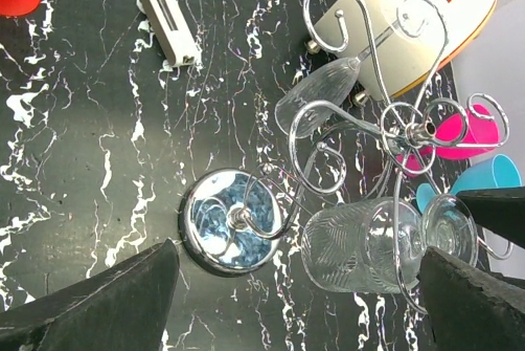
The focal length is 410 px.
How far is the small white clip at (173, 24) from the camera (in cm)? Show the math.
True size ~ 4.5 cm
Edges: (156, 34), (184, 19)
Apparent size = sqrt((184 - 156)**2 + (34 - 19)**2) = 32 px
Distance from the camera = focal length * true size / apparent size = 410 * 4.5 / 32 = 57.7 cm
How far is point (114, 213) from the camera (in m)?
0.48
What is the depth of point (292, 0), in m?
0.73
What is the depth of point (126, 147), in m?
0.51
